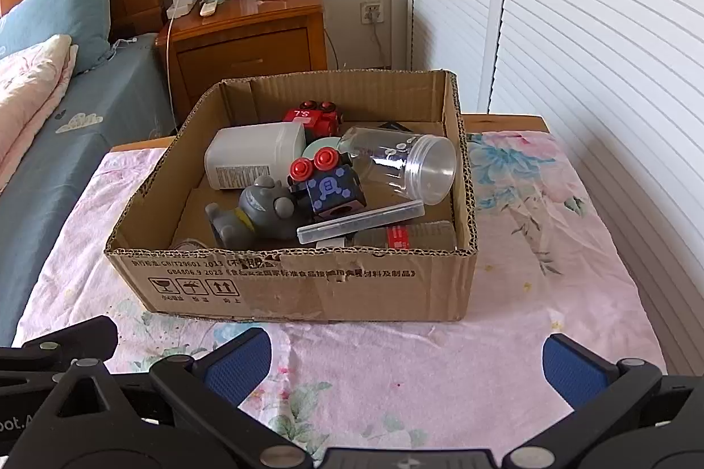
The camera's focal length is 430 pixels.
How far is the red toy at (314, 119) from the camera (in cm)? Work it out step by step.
True size ≈ 5.8 cm
Edge pixels: (283, 118), (341, 120)
Apparent size = √((341 − 283)² + (120 − 118)²) = 58 px
Distance = focal length × true size ÷ apparent size = 430 × 5.8 ÷ 58 = 43.0 cm
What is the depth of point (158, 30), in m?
1.008
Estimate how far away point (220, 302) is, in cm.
27.4
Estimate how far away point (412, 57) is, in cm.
146.4
